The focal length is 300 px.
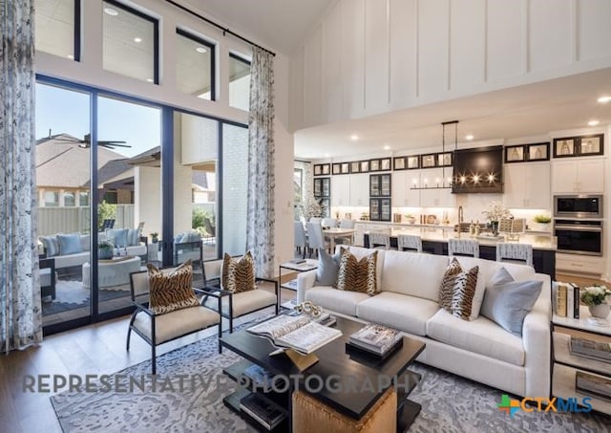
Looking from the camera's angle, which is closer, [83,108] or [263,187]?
[83,108]

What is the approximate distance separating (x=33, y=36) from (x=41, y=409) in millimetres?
3494

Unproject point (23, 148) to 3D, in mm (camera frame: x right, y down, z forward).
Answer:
(-2881, -692, 3084)

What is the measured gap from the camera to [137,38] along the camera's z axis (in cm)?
420

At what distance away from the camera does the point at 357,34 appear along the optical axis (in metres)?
5.25

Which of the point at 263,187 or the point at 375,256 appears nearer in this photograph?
the point at 375,256

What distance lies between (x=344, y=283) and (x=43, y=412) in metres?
2.79

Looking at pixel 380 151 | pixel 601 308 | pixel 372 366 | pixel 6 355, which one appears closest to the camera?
pixel 372 366

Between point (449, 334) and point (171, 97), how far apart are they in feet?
15.0

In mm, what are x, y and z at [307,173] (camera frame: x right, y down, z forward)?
(83, -1488, 10461)

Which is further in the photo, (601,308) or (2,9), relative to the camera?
(2,9)

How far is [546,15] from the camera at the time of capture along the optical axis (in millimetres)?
3627

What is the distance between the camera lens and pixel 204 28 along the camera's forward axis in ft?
15.8

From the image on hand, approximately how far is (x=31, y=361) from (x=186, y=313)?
148 centimetres

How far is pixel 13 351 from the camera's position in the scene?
3.03 meters

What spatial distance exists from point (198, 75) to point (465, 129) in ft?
17.0

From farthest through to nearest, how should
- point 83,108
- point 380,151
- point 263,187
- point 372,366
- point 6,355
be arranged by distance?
point 380,151 > point 263,187 > point 83,108 > point 6,355 > point 372,366

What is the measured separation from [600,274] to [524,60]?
183 inches

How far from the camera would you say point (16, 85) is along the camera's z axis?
3.04 m

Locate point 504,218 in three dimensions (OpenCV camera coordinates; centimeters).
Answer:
(358, 3, 543)

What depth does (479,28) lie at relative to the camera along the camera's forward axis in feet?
13.3

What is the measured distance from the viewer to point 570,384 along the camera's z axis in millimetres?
2260

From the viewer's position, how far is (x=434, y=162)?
8.05 metres
